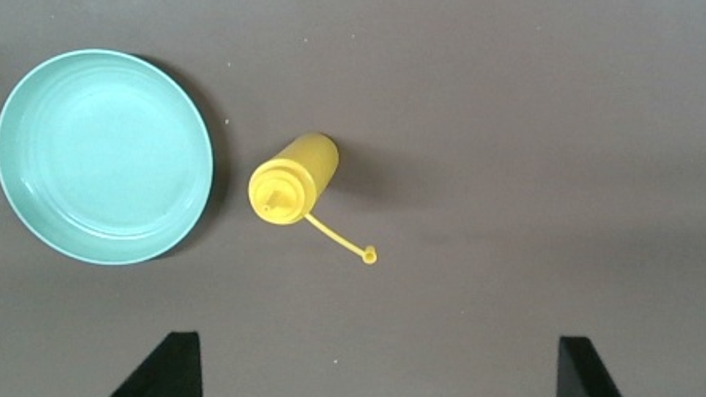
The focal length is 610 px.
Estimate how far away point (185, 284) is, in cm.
58.9
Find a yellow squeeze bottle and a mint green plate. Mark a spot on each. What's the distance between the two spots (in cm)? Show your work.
Yellow squeeze bottle: pixel (289, 183), depth ≈ 41.8 cm
Mint green plate: pixel (103, 144), depth ≈ 56.4 cm
Difference across the image ≈ 20.7 cm
Depth difference = 56.4 - 41.8 = 14.6 cm
Distance = √(difference across the image² + depth difference²) = √(20.7² + 14.6²) = 25.3 cm
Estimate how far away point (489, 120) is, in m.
0.56
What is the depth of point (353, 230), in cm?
57.5
